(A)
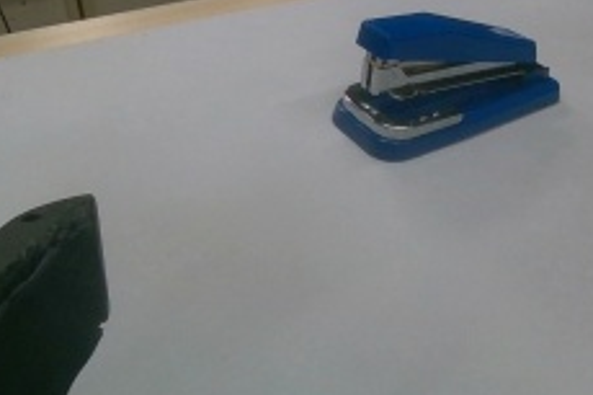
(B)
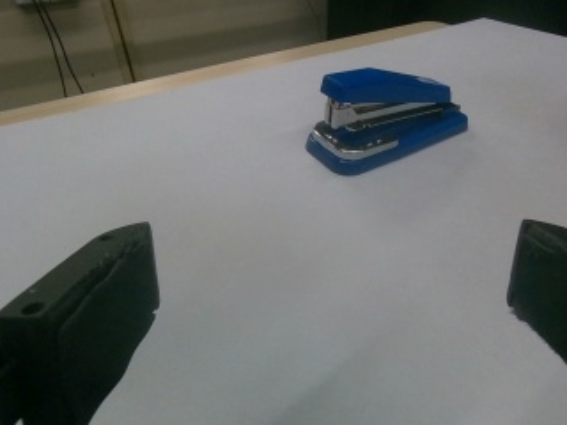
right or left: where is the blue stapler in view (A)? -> right
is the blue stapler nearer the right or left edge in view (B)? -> right
